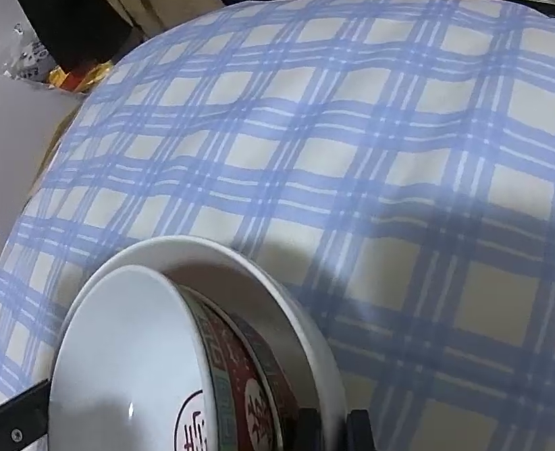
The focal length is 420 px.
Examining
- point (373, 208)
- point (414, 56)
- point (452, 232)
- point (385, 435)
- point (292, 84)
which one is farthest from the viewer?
point (292, 84)

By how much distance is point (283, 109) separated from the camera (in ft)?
0.809

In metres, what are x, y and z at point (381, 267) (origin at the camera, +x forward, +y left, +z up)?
(0.170, -0.044, -0.017)

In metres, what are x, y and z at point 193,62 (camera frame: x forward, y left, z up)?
(0.326, 0.071, 0.138)

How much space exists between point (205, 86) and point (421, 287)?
0.723 feet

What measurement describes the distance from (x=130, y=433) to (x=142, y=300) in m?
0.059

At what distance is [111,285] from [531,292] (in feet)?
0.521

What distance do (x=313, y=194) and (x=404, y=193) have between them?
0.151 feet

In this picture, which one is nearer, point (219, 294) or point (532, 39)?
point (219, 294)

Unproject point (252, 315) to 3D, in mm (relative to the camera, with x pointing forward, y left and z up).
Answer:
(142, 9, -31)

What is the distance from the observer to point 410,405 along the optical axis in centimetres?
13.9

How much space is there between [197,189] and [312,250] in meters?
0.087

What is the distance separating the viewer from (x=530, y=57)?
7.57 inches

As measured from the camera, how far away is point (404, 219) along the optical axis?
17.7 centimetres

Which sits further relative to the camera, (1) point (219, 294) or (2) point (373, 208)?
(2) point (373, 208)

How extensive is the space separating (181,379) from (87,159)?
251 millimetres

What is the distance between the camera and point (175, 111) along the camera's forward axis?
298 mm

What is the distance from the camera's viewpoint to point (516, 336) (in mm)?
135

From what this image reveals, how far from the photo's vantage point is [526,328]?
13.5 centimetres

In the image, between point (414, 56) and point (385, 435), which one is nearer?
point (385, 435)

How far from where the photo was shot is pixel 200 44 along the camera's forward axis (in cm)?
34.2

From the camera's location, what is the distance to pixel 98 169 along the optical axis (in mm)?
306

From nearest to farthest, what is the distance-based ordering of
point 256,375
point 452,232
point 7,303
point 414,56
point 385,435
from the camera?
point 256,375, point 385,435, point 452,232, point 414,56, point 7,303
